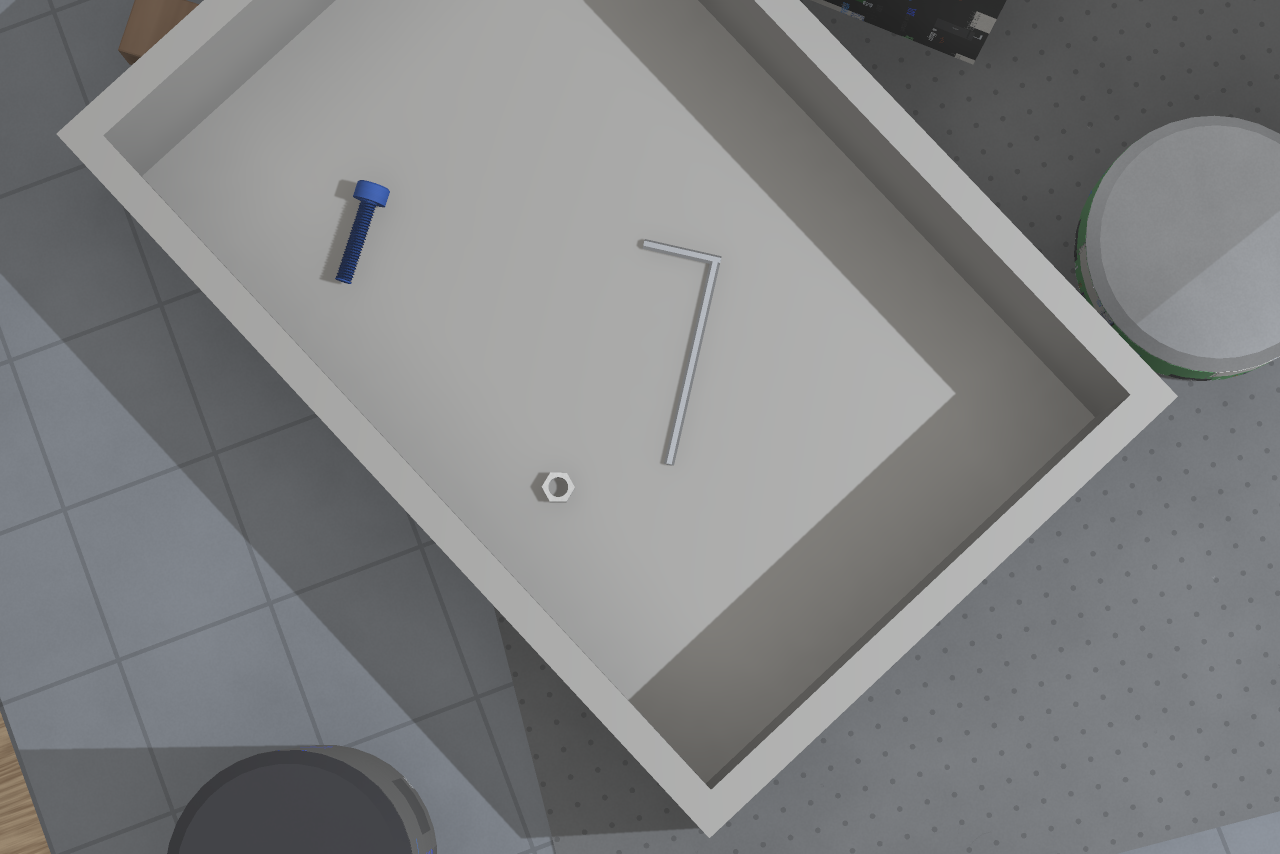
the hex key @ (x=696, y=335) z-depth (metres) = 0.99
viewer distance to the nut @ (x=552, y=478) (metres) = 0.98
camera depth of the bolt @ (x=361, y=225) (metres) = 0.99
